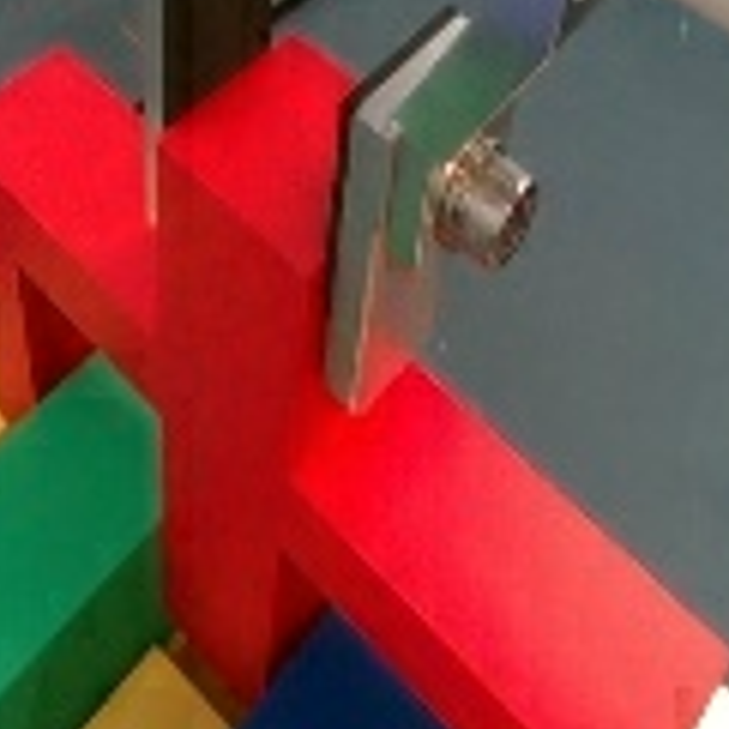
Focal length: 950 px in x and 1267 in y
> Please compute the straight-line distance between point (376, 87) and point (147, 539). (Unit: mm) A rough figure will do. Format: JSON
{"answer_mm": 98}
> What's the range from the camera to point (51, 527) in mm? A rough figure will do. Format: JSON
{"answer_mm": 183}
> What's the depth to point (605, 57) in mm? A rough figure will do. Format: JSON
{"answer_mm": 465}
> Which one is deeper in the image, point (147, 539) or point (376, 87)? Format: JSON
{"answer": "point (147, 539)"}
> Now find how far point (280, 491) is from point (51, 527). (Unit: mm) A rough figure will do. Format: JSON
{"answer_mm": 59}
